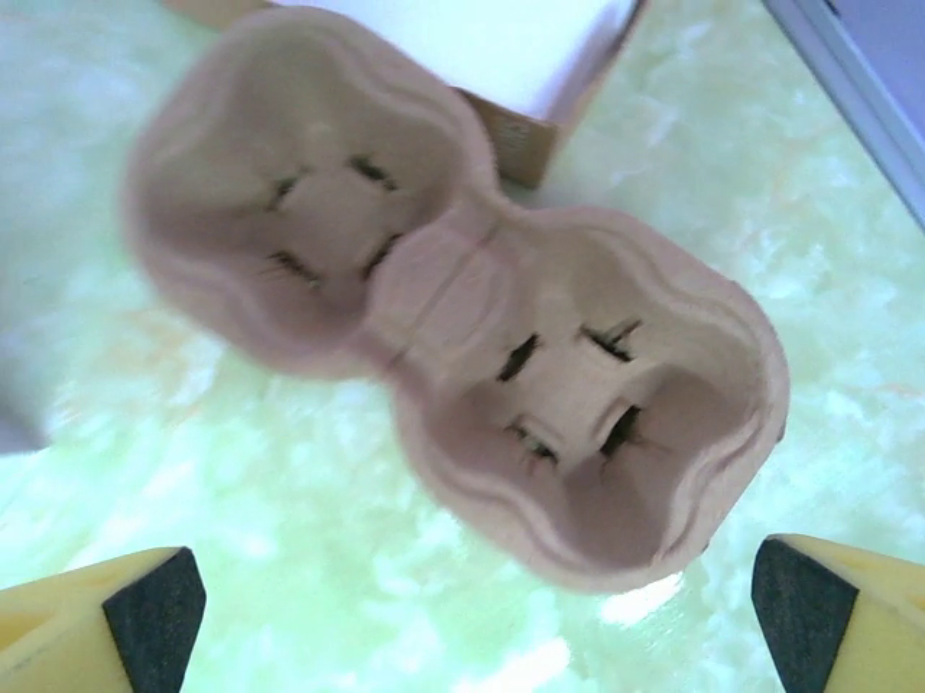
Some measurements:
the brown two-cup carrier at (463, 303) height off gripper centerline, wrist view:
1.3cm up
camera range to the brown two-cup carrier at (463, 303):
16.8cm
